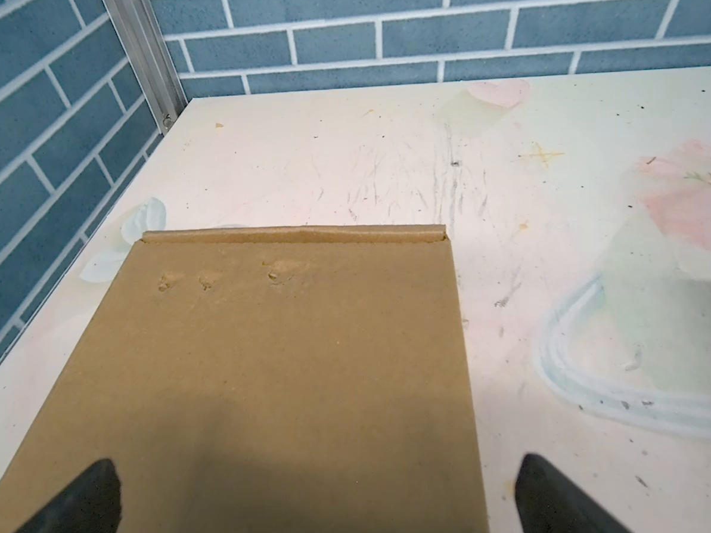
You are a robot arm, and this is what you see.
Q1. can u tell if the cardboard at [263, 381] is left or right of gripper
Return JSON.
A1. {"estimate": "left"}

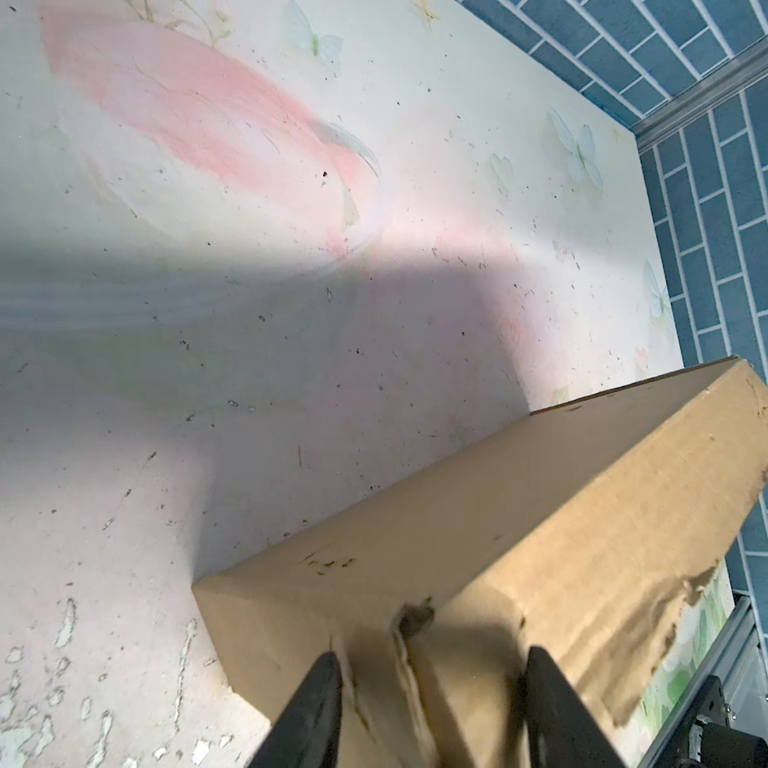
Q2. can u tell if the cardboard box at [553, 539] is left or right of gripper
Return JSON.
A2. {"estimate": "right"}

